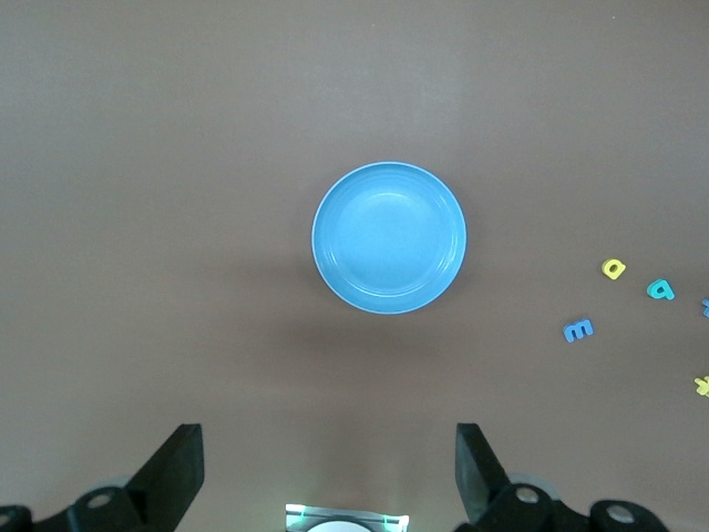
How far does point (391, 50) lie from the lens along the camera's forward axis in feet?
1.713

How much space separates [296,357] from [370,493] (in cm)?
25.3

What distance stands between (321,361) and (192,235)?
0.823 ft

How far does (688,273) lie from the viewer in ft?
1.891

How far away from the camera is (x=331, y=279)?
0.566 meters

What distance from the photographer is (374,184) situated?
551 millimetres

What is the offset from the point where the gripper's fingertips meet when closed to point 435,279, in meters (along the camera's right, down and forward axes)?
(0.113, -0.050, 0.404)

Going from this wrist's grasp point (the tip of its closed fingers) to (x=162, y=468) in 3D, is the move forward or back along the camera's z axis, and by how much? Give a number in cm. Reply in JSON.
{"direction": "back", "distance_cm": 4.5}

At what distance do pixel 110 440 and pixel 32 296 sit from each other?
0.244 metres

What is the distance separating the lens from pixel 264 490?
669 millimetres

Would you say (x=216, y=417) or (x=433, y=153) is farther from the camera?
(x=216, y=417)

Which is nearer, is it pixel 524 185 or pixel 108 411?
pixel 524 185

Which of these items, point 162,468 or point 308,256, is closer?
point 162,468

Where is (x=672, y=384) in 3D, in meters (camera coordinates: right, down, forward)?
(0.454, 0.163, 0.613)

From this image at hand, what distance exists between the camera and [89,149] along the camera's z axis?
1.828 ft

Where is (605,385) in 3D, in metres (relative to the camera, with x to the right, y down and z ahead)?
(0.358, 0.165, 0.616)

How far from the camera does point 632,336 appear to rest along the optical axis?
59.8 cm

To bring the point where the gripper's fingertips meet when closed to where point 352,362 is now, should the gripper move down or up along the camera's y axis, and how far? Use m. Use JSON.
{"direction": "down", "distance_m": 0.070}

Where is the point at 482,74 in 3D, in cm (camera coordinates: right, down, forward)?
(15.3, -24.2, 52.6)

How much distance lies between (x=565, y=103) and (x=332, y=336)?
42.8 cm

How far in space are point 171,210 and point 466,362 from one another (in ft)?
1.509

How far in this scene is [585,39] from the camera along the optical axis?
0.514m

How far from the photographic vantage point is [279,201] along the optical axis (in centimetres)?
56.7

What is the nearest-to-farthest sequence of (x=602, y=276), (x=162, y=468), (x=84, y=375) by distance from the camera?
1. (x=162, y=468)
2. (x=602, y=276)
3. (x=84, y=375)

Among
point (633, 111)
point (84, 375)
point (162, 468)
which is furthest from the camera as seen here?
point (84, 375)

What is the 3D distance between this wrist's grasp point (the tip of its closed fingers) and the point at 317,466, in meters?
0.550

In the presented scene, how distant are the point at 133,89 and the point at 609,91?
59.7 cm
